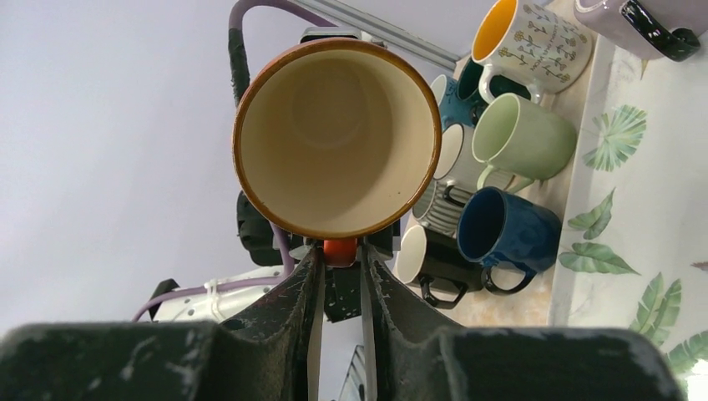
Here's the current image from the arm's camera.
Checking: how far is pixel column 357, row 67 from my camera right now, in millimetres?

I'd estimate 119 millimetres.

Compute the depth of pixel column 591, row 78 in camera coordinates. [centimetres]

About 40.7 centimetres from the camera.

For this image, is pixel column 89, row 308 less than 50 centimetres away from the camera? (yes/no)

no

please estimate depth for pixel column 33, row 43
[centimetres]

I'd estimate 69.3 centimetres.

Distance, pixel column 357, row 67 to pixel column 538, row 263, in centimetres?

roughly 36.2 centimetres

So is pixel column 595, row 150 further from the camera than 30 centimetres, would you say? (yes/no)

yes

